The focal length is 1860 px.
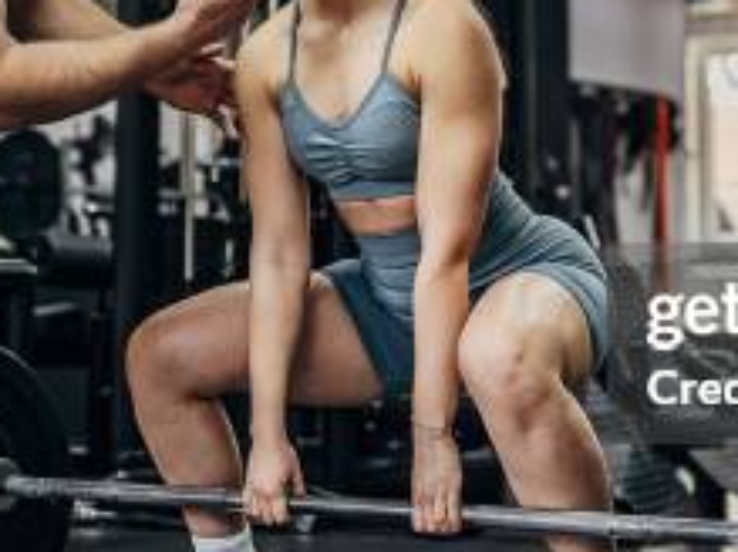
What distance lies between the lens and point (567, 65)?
9.01m

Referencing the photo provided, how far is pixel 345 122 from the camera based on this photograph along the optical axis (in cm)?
228

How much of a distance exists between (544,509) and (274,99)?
24.8 inches

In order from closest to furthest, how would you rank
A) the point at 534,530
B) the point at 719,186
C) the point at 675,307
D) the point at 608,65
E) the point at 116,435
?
1. the point at 534,530
2. the point at 116,435
3. the point at 675,307
4. the point at 608,65
5. the point at 719,186

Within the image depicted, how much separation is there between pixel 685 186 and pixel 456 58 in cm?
909

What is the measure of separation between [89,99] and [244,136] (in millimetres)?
238

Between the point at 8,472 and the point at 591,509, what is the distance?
2.81 ft

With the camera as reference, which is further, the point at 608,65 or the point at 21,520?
the point at 608,65

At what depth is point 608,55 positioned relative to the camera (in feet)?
31.6

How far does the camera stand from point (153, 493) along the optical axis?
2.28 meters

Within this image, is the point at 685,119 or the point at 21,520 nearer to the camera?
the point at 21,520

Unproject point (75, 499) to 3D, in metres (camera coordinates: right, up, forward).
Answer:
(-0.37, -0.28, 2.42)

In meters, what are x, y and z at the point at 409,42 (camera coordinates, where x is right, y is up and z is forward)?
(0.05, 0.28, 2.24)

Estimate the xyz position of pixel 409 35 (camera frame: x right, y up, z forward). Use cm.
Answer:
(5, 29, 224)

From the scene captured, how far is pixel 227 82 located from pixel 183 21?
0.28 meters

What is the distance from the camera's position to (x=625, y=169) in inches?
389

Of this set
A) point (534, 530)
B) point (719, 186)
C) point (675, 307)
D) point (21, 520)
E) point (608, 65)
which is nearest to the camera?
point (534, 530)

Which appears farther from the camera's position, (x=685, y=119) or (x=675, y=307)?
(x=685, y=119)

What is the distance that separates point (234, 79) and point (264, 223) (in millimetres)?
242

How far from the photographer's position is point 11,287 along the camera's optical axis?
449cm

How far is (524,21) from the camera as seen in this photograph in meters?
4.93

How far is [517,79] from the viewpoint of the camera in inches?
178

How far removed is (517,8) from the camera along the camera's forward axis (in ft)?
16.4
